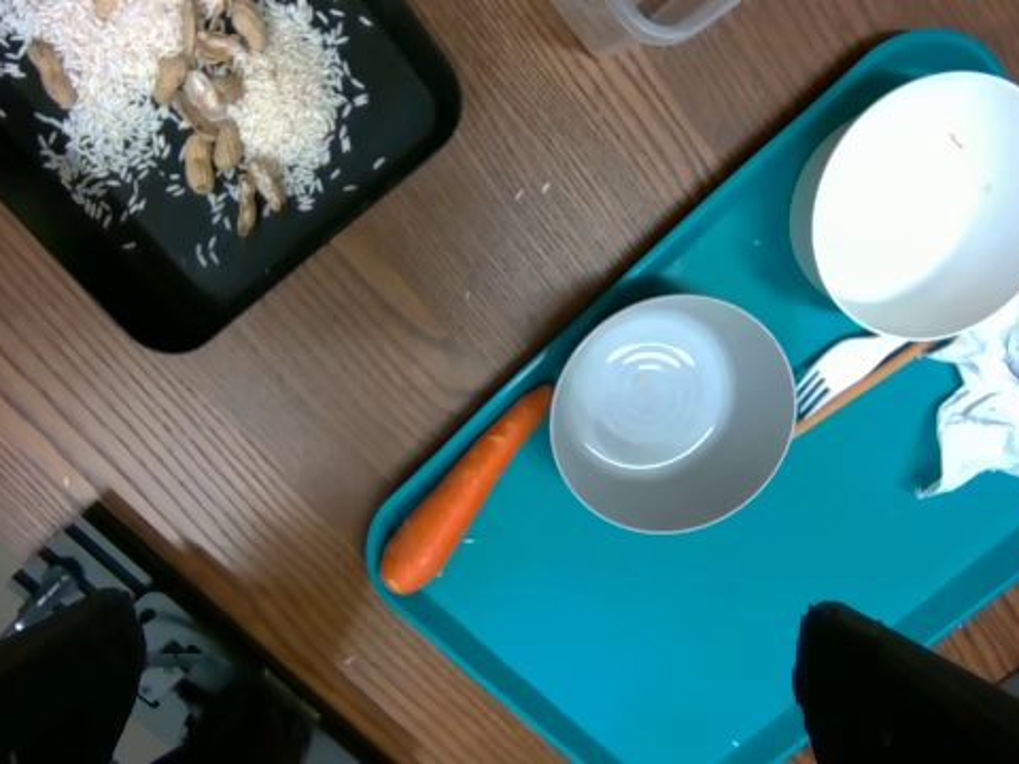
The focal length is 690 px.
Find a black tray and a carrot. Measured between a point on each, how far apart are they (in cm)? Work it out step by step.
Black tray: pixel (168, 298), depth ≈ 34.3 cm
Carrot: pixel (419, 550), depth ≈ 36.0 cm
Gap across the image ≈ 17.9 cm
Depth gap = 36.0 − 34.3 = 1.7 cm
Total distance = √(gap across the image² + depth gap²) = √(17.9² + 1.7²) = 18.0 cm
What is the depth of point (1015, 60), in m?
0.34
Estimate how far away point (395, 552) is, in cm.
36.3
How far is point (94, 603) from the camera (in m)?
0.09
